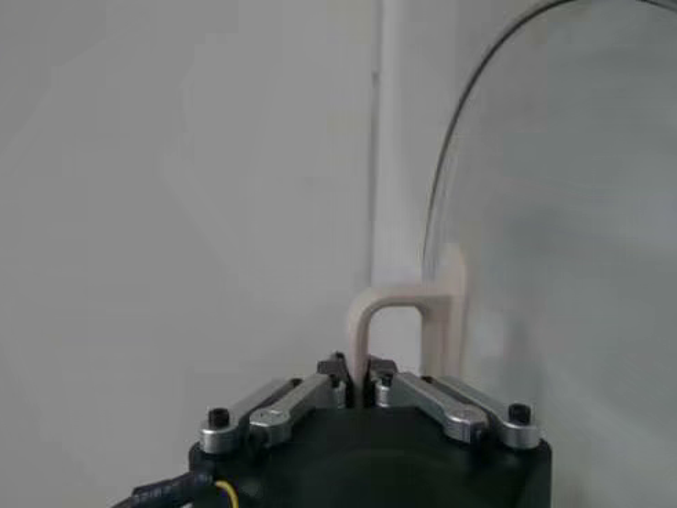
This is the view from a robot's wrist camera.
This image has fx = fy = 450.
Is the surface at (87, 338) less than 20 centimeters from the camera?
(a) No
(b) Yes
(a) No
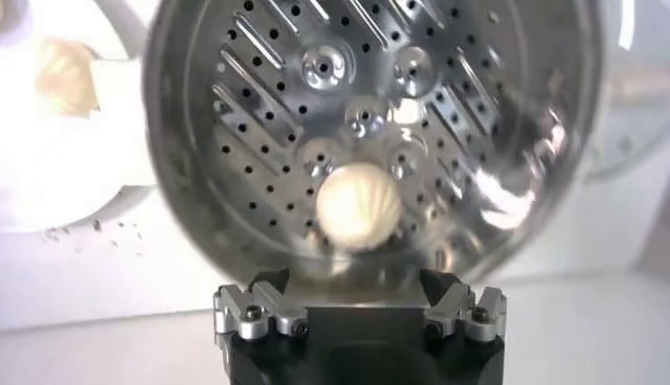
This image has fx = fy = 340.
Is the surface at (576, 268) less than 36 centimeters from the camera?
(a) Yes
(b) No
(b) No
